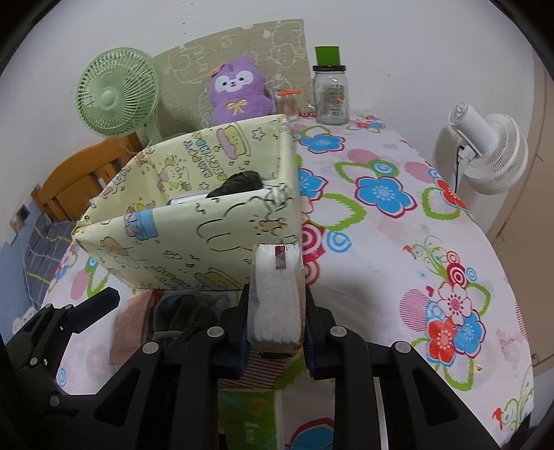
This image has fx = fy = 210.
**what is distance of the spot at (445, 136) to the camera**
~50.7cm

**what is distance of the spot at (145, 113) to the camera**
~34.1cm

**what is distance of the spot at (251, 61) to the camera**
~39.4cm

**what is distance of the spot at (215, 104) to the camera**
~41.5cm

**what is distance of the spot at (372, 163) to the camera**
~28.9cm

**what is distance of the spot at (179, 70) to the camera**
~40.8cm

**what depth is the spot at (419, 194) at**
~23.0cm

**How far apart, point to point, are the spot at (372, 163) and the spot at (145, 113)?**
~46.0cm

